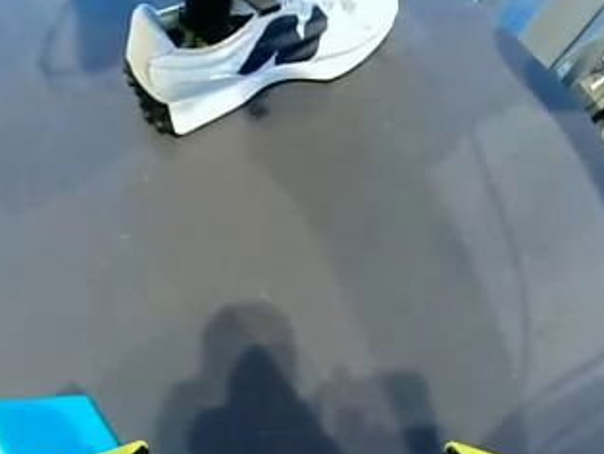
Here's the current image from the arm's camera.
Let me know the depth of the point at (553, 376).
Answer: 0.315 m
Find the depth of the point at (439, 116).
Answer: 0.396 m
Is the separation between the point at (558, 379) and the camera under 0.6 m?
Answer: yes
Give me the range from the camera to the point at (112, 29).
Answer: 0.412 m
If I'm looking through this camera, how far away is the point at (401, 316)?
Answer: 0.322 m
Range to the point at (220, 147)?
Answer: 0.362 m
